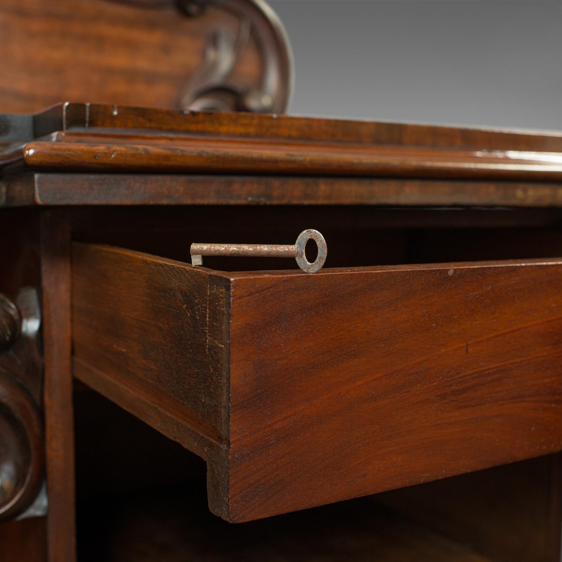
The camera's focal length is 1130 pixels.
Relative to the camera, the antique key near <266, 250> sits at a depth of 427mm.
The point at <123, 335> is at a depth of 509mm.
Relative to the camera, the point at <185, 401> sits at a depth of 451mm.
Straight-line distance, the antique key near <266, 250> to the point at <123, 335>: 111mm.
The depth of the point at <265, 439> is 424mm.
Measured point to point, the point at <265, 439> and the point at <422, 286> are 91mm apart.
